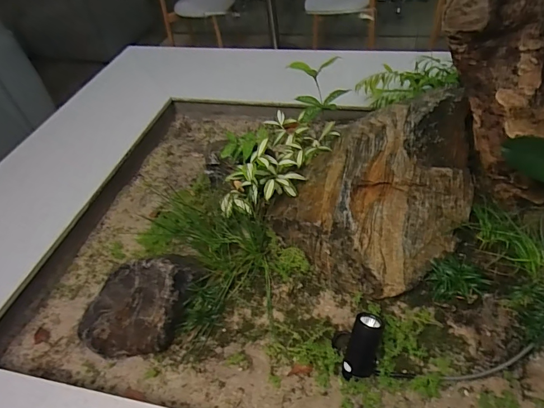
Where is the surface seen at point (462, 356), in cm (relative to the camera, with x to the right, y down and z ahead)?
(37.9, 30.5, 75.6)

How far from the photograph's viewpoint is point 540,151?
0.685 m

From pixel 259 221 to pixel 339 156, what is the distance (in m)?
0.269

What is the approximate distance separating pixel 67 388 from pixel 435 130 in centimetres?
92.1

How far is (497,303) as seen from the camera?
78.9 cm

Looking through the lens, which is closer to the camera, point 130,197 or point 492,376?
point 492,376

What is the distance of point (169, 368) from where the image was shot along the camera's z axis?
0.874 metres

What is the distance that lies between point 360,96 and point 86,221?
90.4 cm

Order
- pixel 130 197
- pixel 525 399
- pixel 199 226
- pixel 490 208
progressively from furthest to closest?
pixel 130 197 > pixel 199 226 > pixel 490 208 > pixel 525 399

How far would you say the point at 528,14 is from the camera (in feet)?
2.140

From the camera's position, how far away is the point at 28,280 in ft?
3.316

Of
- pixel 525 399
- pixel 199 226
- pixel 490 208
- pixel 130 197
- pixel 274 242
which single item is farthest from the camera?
pixel 130 197

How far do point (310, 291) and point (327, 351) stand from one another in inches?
5.47

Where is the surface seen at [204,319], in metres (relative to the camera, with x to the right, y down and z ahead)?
(-0.152, 0.263, 0.899)

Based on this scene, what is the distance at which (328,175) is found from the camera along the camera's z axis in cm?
99.1

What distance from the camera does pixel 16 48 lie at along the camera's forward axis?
2.171m

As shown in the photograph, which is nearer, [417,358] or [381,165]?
[417,358]

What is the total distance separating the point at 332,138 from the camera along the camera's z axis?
1062 mm

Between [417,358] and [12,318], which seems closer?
[417,358]

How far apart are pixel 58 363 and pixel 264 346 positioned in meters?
0.486

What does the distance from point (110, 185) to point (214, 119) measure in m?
0.454

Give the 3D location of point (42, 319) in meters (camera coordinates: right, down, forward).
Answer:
(-0.578, 0.293, 1.025)

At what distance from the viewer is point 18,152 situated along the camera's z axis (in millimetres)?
1370
